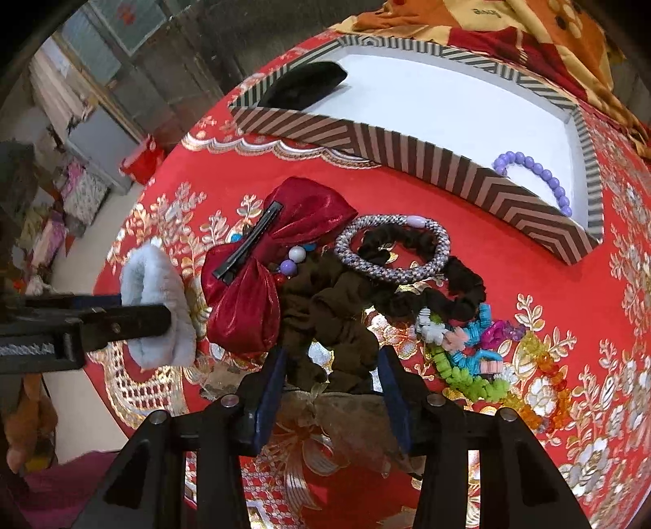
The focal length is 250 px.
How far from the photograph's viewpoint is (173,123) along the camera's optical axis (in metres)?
1.27

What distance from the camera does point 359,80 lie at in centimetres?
21.4

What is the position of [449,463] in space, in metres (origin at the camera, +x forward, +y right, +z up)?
(0.047, 0.031, -0.045)

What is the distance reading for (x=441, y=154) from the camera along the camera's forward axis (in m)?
0.12

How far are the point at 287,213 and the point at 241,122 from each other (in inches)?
6.47

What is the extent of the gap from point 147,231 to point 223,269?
0.16 m

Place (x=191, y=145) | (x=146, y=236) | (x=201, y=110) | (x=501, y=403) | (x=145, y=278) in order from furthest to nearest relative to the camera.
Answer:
(x=201, y=110)
(x=191, y=145)
(x=146, y=236)
(x=145, y=278)
(x=501, y=403)

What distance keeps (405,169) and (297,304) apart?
116mm

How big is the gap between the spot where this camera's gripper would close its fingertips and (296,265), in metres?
0.05

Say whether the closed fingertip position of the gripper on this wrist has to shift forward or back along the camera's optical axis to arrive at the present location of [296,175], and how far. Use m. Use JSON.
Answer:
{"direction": "forward", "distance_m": 0.051}

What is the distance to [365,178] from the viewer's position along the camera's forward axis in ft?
0.54

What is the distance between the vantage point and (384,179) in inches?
6.36

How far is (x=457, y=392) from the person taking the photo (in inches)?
4.31

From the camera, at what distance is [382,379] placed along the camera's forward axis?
4.06 inches

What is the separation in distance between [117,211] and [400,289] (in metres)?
2.83

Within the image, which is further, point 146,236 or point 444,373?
point 146,236

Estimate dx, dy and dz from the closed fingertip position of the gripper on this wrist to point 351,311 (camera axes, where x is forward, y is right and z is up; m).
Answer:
(-0.009, 0.010, 0.026)

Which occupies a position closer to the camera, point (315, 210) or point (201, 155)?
point (315, 210)

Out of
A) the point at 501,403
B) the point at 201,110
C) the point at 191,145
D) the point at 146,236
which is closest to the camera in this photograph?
the point at 501,403

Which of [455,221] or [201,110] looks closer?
[455,221]

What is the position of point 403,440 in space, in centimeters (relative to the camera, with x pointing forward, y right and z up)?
(6.7, 2.4, -4.8)

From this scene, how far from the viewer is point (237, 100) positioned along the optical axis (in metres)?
0.19

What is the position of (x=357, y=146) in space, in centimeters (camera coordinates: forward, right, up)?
(15.8, 2.1, 10.2)

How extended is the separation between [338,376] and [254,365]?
0.06 meters

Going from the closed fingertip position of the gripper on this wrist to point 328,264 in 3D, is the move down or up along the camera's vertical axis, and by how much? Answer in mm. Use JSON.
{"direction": "up", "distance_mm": 49}

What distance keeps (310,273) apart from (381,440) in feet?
0.28

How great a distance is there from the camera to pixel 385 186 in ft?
0.52
